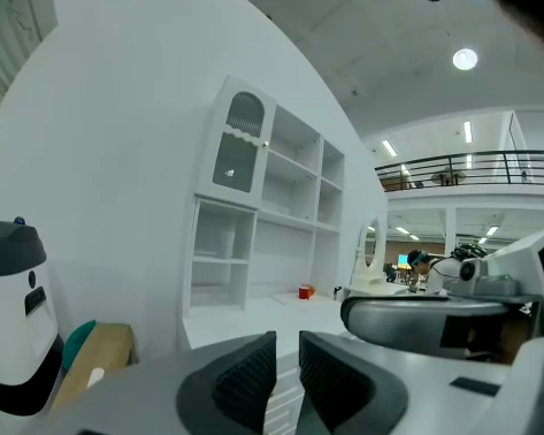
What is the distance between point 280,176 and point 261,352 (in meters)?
1.16

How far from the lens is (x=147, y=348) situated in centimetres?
64.2

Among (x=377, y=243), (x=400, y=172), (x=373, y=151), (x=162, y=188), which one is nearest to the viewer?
(x=162, y=188)

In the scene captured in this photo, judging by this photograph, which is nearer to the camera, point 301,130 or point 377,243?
point 301,130

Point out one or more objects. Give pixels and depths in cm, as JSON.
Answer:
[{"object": "cup", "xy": [307, 290], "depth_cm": 105.9}]

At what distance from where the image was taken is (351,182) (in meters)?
1.73

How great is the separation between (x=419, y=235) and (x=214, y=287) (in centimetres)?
710.2

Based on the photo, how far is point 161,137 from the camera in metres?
0.82

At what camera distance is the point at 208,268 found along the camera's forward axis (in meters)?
0.89

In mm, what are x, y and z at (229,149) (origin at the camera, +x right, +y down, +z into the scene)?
(-187, -303, 751)

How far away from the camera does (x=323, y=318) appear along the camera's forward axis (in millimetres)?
759

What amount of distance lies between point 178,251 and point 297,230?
816 mm

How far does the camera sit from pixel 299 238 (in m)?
1.29

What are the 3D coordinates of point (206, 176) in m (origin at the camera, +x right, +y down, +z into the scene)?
(-0.263, -0.168, 0.686)

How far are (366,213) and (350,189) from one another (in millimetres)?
431

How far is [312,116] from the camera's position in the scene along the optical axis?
4.824 ft

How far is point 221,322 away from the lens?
1.991 feet
